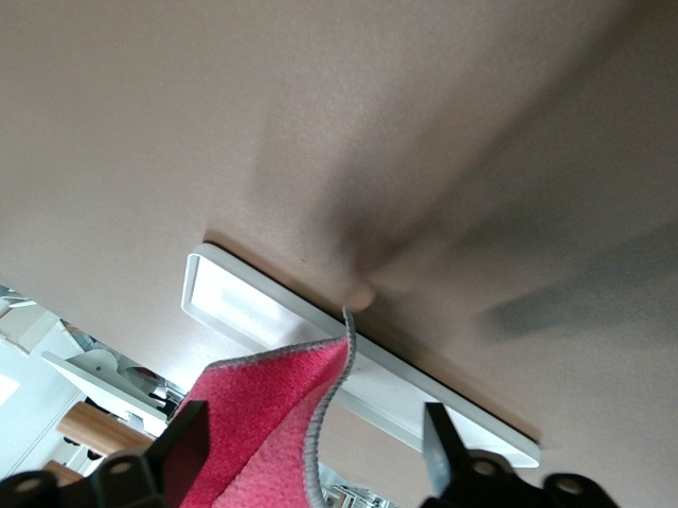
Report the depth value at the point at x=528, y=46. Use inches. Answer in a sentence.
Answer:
From where the picture was taken, the point at x=528, y=46 is about 3.5 in away.
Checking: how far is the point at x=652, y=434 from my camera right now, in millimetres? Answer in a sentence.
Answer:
The point at x=652, y=434 sits 183 mm from the camera.
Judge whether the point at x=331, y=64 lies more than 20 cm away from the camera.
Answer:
No
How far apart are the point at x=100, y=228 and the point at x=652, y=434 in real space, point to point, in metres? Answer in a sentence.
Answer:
The distance of the point at x=100, y=228 from the point at x=652, y=434 is about 0.322 m.
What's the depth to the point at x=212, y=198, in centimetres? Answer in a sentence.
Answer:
The distance between the lens and the point at x=212, y=198 is 18.4 cm.
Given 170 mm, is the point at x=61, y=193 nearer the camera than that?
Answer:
No
